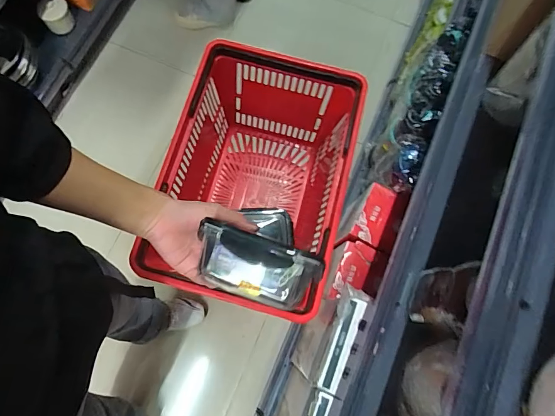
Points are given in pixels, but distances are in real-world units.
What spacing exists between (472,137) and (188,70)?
108.2cm

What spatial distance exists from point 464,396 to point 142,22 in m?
1.52

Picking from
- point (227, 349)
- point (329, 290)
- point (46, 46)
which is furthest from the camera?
point (227, 349)

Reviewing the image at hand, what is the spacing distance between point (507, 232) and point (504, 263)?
0.113ft

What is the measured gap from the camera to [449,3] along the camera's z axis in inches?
44.22

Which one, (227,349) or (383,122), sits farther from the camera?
(227,349)

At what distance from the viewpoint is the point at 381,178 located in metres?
1.05

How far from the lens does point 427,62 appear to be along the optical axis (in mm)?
1034

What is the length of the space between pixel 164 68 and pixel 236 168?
29.83 inches

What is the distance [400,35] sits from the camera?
156.8 centimetres

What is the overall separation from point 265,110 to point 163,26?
83.8 centimetres

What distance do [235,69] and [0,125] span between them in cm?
48.4

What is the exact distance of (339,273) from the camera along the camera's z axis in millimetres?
960

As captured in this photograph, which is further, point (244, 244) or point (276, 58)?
point (276, 58)

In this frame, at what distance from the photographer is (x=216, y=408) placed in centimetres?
141.8

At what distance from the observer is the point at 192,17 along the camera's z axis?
141.8 centimetres

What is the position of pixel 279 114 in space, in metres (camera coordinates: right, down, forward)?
(0.004, -0.212, 0.845)

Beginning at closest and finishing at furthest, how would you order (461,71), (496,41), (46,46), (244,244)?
(244,244) → (496,41) → (461,71) → (46,46)

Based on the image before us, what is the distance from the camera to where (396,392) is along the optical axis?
590 mm

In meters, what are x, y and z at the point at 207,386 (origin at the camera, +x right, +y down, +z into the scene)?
(-0.281, 0.718, 1.473)

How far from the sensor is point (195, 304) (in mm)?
1197

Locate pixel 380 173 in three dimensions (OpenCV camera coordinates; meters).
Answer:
(0.285, -0.097, 1.052)
